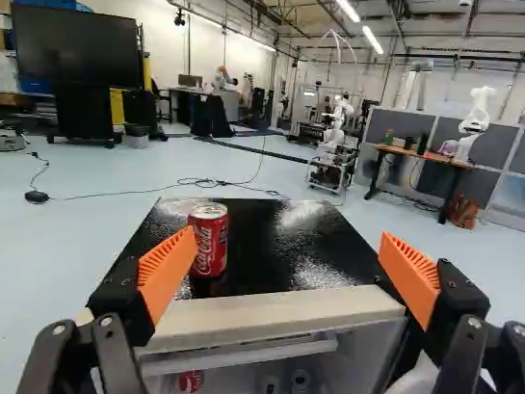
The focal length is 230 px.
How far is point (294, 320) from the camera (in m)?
0.31
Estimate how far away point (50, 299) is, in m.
1.10
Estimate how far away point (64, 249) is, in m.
1.44
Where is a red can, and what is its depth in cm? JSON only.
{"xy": [209, 216], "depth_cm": 36.0}
